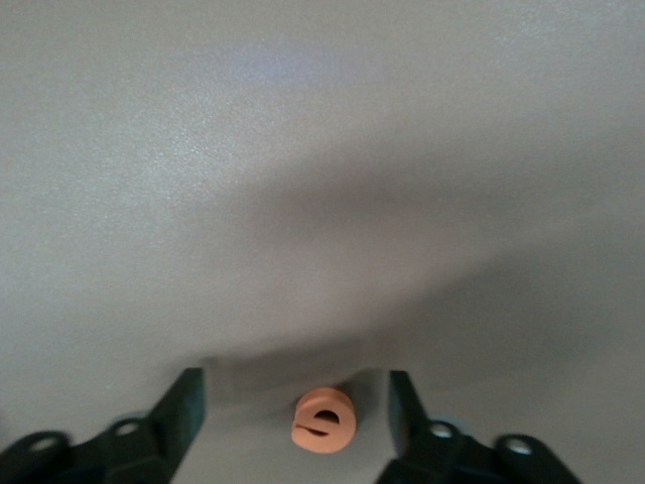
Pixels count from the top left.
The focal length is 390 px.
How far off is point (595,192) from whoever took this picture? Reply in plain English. Somewhere near 15.1 cm.
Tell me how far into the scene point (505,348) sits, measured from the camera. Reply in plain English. Roughly 16.2 cm from the viewpoint.
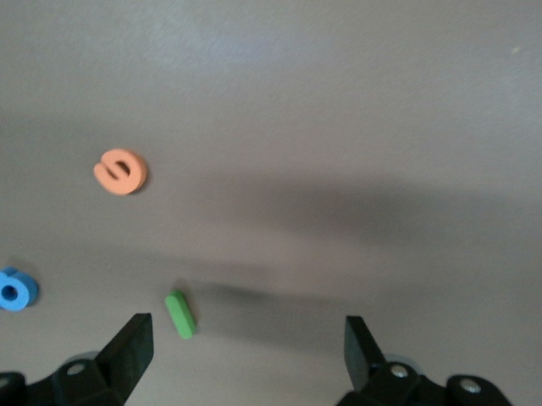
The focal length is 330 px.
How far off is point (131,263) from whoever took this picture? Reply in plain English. Somewhere near 20.8 cm.
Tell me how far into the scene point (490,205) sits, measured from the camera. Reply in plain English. Roughly 19.0 cm from the viewpoint.
